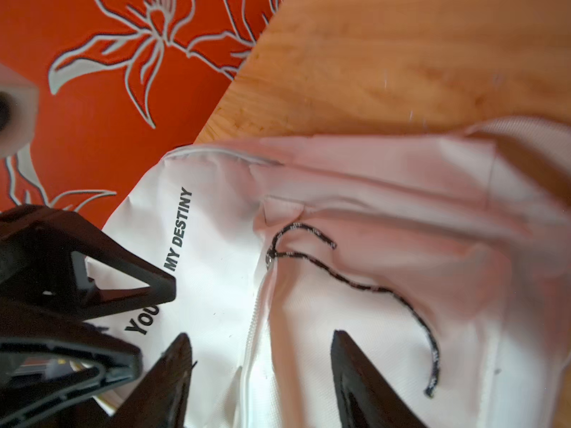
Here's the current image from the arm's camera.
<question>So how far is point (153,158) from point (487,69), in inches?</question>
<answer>22 inches</answer>
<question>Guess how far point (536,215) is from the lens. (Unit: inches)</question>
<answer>6 inches</answer>
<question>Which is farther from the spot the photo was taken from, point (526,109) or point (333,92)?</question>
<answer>Point (333,92)</answer>
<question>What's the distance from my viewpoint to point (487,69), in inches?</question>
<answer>9 inches</answer>
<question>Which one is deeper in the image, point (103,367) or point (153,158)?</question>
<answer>Point (153,158)</answer>
